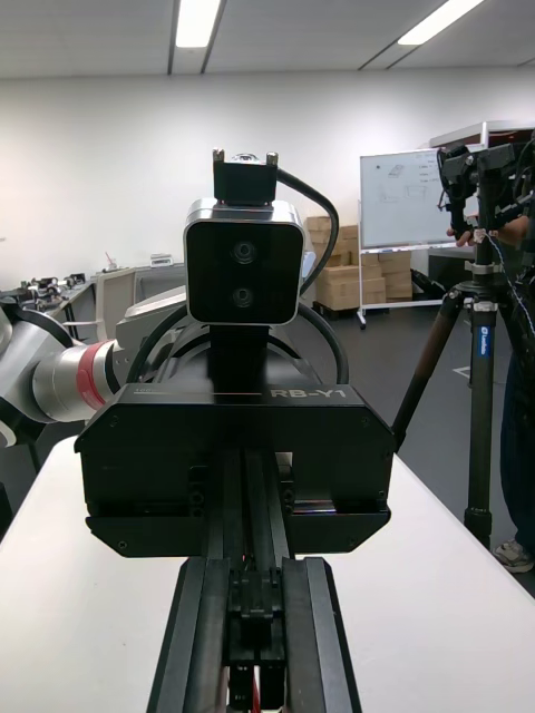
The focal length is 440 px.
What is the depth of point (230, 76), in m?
4.578
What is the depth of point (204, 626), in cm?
8.3
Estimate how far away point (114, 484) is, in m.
0.159
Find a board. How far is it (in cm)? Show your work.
Position in the image: (395, 198)
Opposite edges: (400, 154), (406, 245)
Apparent size = sqrt((406 - 400)^2 + (245 - 154)^2) = 91 px
Physical size ≈ 87.8 cm
Distance = focal length * physical size / apparent size = 440 * 87.8 / 91 = 424.5 cm
